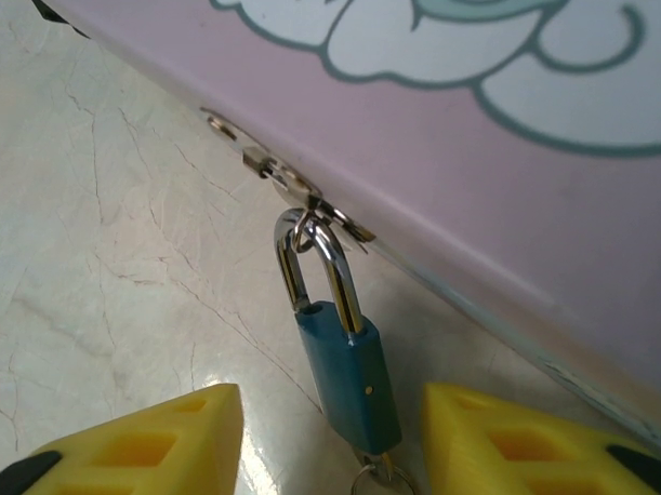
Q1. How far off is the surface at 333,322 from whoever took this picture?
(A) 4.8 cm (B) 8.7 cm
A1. B

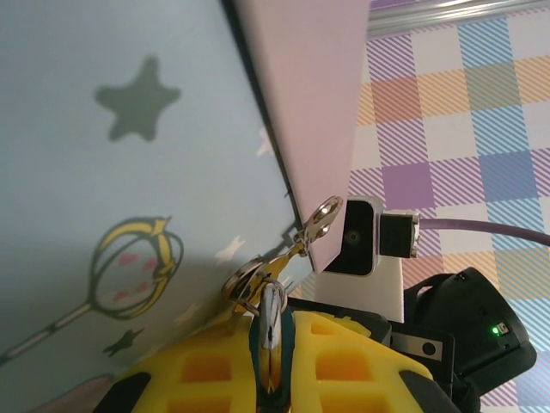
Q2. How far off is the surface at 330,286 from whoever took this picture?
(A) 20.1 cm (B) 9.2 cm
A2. A

